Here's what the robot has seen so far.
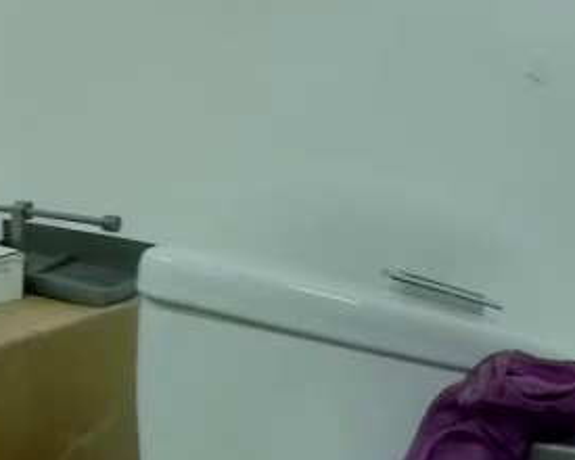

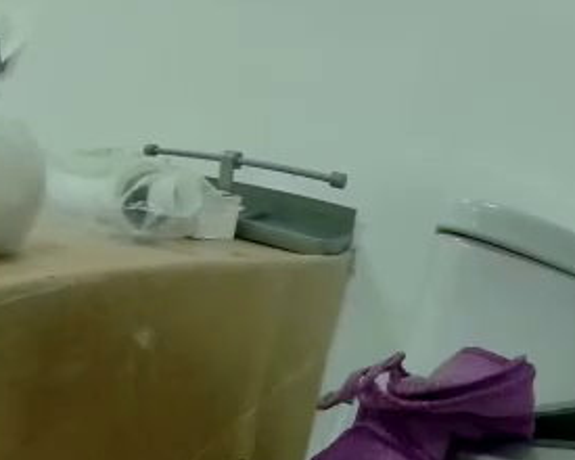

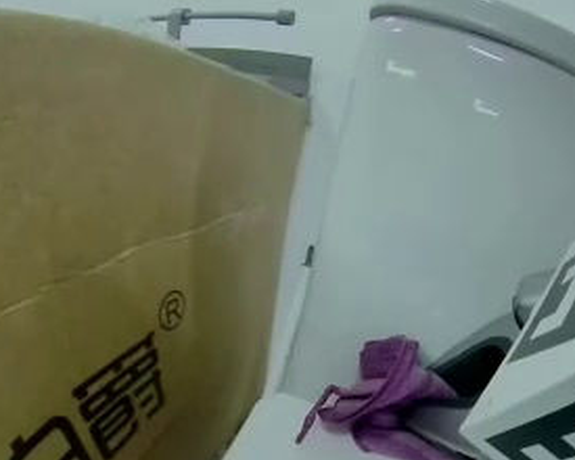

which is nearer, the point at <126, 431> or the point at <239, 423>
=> the point at <126, 431>
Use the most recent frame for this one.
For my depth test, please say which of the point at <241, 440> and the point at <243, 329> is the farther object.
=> the point at <243, 329>
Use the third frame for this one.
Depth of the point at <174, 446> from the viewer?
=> 0.279 m
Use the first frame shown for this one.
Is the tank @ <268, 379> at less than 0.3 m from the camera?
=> yes
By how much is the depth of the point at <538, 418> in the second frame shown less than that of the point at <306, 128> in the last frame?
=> 0.342 m
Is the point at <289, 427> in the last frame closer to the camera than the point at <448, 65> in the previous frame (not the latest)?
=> yes
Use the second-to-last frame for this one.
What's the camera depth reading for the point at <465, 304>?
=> 0.174 m
